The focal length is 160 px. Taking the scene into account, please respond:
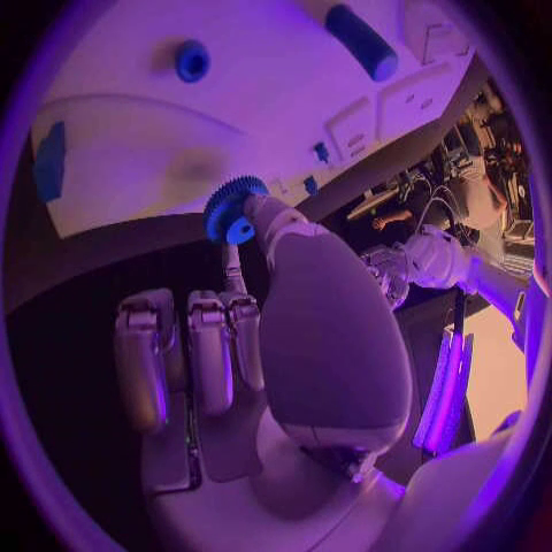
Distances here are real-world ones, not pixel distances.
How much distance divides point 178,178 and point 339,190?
406 mm

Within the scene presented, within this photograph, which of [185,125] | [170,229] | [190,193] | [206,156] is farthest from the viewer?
[170,229]

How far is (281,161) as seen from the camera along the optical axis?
16.4 centimetres

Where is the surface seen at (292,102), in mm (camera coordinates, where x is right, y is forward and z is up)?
(16, 89, 104)

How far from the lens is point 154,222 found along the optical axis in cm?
15.1

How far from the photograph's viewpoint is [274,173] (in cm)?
18.2

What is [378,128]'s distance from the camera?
0.473 feet

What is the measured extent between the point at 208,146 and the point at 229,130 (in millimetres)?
19

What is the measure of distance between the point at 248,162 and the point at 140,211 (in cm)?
11.5

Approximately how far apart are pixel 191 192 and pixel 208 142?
0.186 feet

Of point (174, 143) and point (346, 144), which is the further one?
point (346, 144)

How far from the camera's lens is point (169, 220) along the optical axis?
0.167m

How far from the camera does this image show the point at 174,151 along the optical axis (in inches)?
3.34

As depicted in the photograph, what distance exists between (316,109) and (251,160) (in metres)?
0.074

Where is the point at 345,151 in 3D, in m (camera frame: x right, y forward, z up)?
(0.105, 0.178, 0.140)

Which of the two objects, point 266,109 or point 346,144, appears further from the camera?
point 346,144

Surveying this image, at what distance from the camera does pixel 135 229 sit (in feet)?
0.441

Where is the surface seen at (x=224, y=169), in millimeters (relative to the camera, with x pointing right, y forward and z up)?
(-45, 134, 82)

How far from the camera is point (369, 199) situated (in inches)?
52.60

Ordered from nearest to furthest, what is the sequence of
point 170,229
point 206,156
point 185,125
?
1. point 185,125
2. point 206,156
3. point 170,229

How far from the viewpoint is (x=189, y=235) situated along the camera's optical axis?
0.776 feet

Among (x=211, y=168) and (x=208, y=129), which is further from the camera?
(x=211, y=168)

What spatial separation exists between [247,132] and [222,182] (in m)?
0.059
